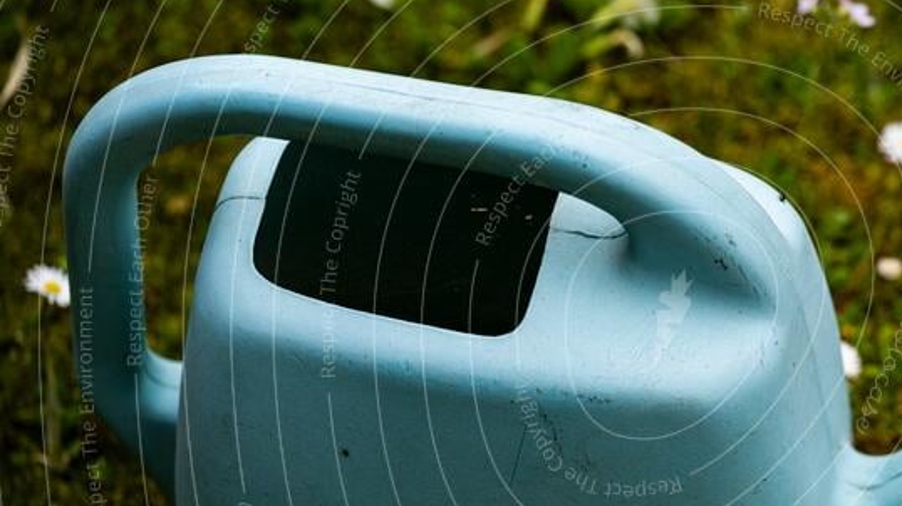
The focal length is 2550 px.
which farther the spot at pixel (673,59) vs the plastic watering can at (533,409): The spot at pixel (673,59).
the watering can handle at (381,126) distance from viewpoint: 32.6 in.
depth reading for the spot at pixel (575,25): 48.7 in.
